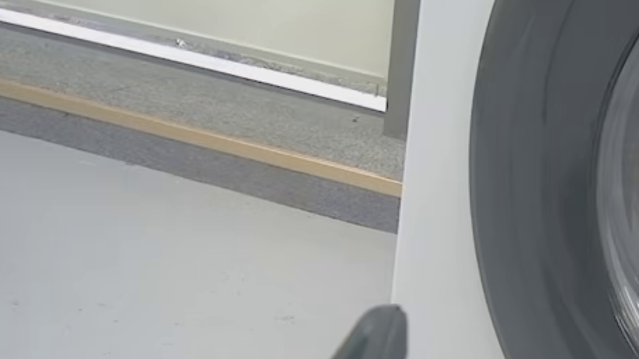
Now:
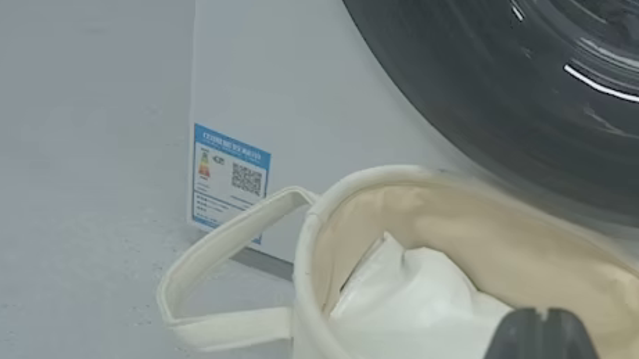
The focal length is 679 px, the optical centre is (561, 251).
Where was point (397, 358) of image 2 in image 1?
out of view
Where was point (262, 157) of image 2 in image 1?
out of view
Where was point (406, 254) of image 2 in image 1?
out of view
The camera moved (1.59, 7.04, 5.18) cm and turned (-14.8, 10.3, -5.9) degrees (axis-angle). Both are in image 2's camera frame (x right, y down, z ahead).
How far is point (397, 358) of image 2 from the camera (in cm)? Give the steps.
In image 1: out of view, so can't triangulate
Depth: about 49.3 cm
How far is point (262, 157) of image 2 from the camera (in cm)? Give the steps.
In image 1: out of view, so can't triangulate
Depth: about 52.9 cm
